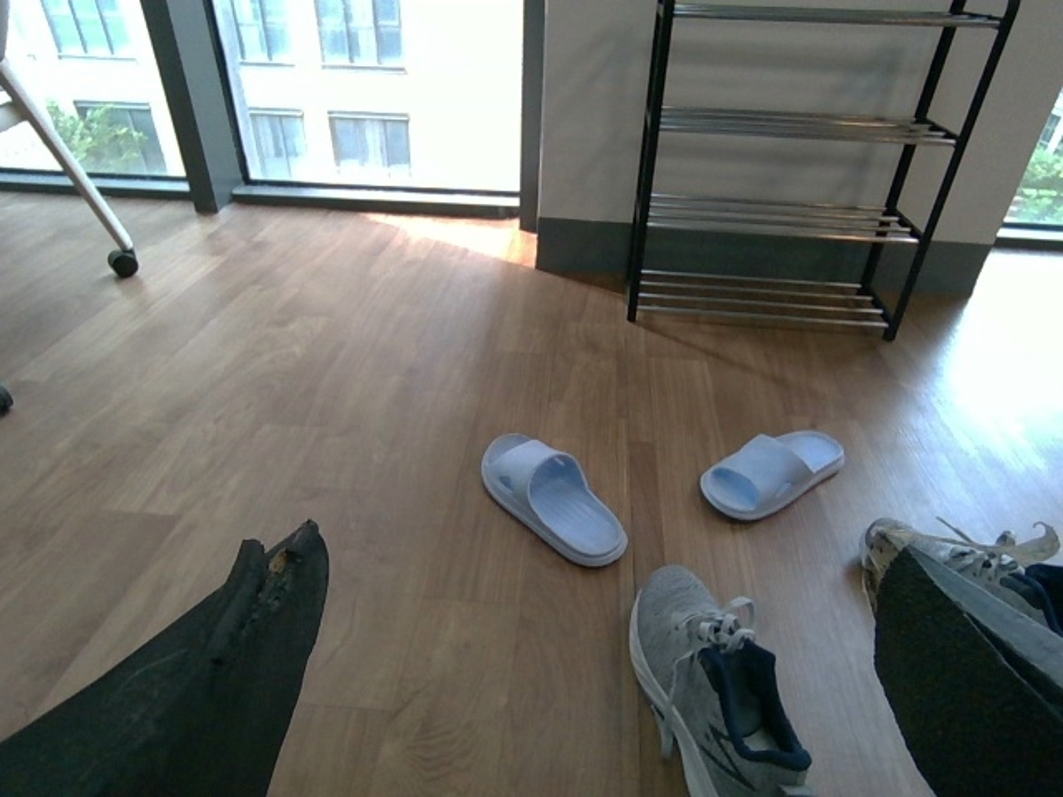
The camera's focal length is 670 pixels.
From this photo, how wide is the slipper near (537,480) in mm?
94 millimetres.
Which of the black caster near (123,258) or the slipper near (537,480) is the shorter distance from the camera?
The slipper.
So how far away from us is the grey sneaker near (706,679) in this picture in mm?
515 millimetres.
